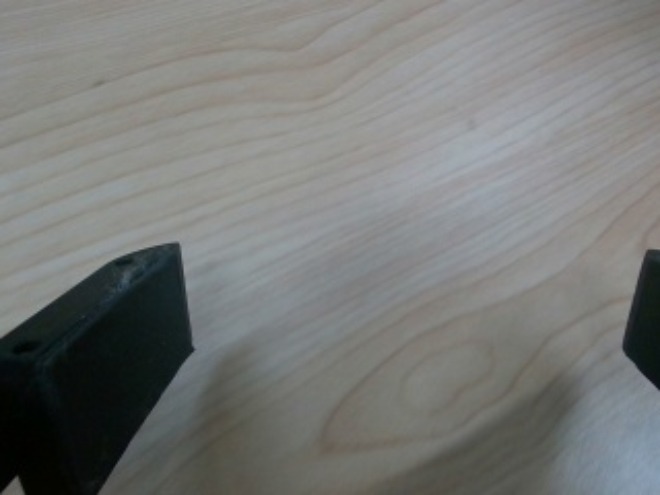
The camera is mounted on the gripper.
Please give distance of point (432, 116) from point (347, 178). (in cm) No need to be exact. Leave out the unit. -> 4
How far off is point (347, 178) from whoever took this picture (cm)? No need to be exact. Leave out the unit. -> 13
i need the depth for point (432, 116)
(in cm) No need to be exact. Leave out the unit. -> 14
What is the depth value of point (430, 126) (cm)? No need to be exact. Leave out the unit. -> 14
Report the depth value at point (27, 159). (in cm) No need to be exact. Leave out the unit. -> 14
I need the actual distance from point (161, 401) to point (27, 159), not the on-screen one. (in cm) No need to be exact. Leave out the unit. -> 9
Measure how far point (15, 260) and point (155, 417) are from each other. (in cm) No need to be exact. Leave out the unit. -> 6
Give me the range from the camera to point (161, 401). (in cm) No need to be exact. Leave out the unit. -> 11
